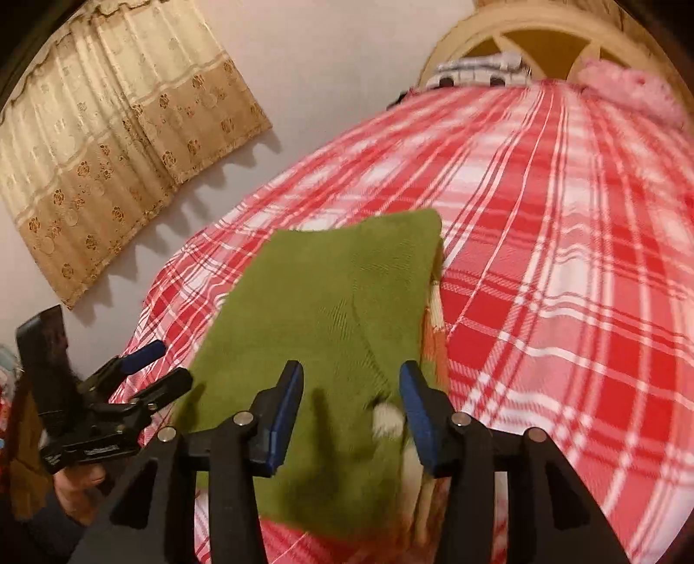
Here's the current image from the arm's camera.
So how far away from us is the spot at (577, 315) in this picture (cm)? Digits only.
Answer:
14.6
Judging by depth only, is the spot at (476, 351) nearer to the viewer than the spot at (156, 215)? (yes/no)
Answer:
Yes
Out of the spot at (158, 229) and the spot at (267, 324), which is closer in?
Answer:
spot at (267, 324)
